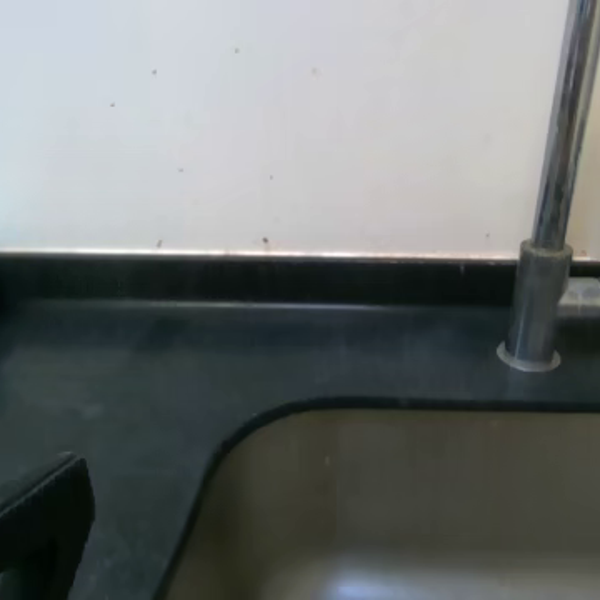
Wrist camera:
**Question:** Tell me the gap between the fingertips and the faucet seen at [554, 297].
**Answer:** 34.3 cm

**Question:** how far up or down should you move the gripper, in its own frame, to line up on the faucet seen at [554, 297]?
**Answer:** down by 11.5 cm

